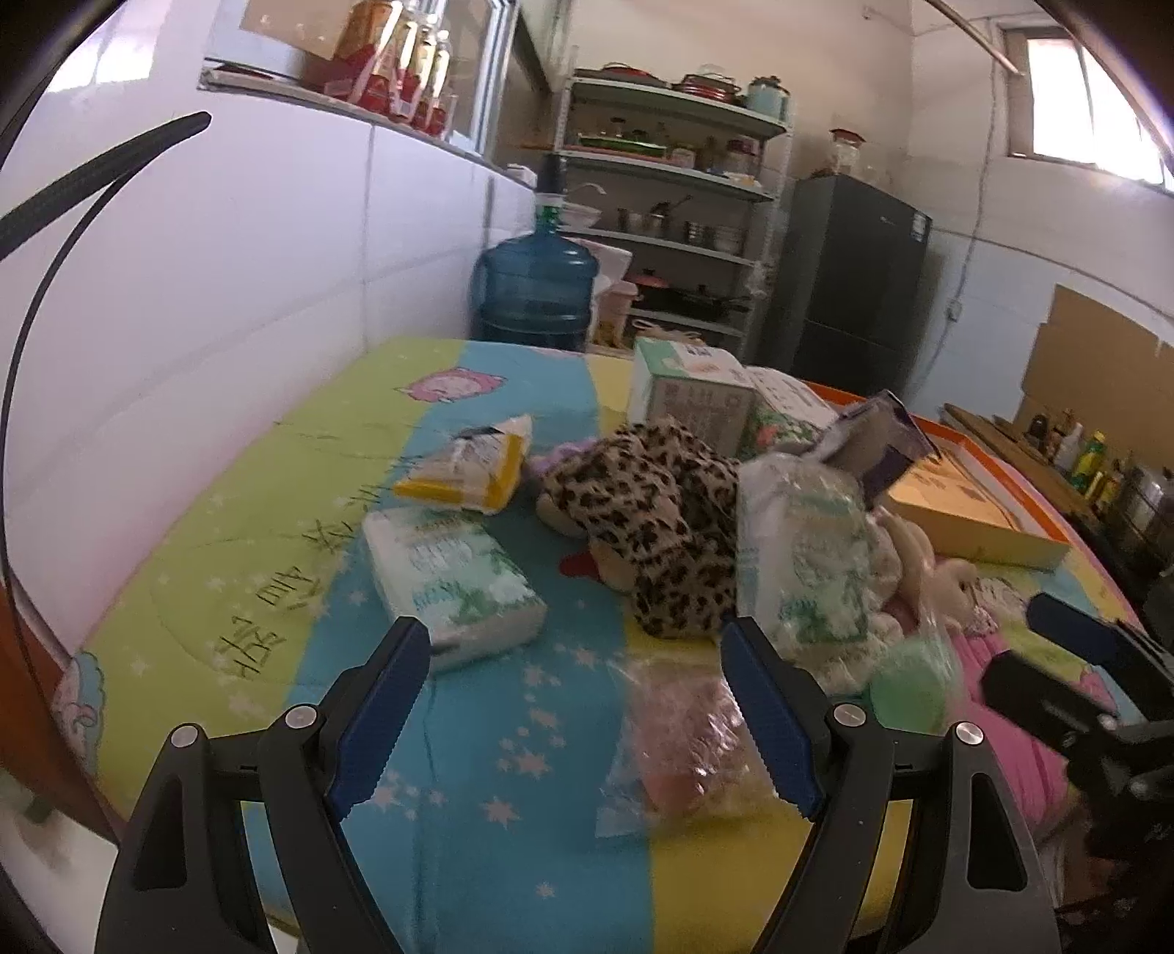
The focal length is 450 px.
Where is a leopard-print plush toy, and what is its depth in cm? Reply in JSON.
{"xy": [650, 494], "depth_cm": 17.2}
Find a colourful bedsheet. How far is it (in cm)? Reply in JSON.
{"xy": [475, 842], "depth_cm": 10.4}
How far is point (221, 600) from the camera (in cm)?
15.6
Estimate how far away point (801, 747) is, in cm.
6.5
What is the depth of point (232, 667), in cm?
13.2
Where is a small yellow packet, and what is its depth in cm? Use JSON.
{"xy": [475, 472], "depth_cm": 19.0}
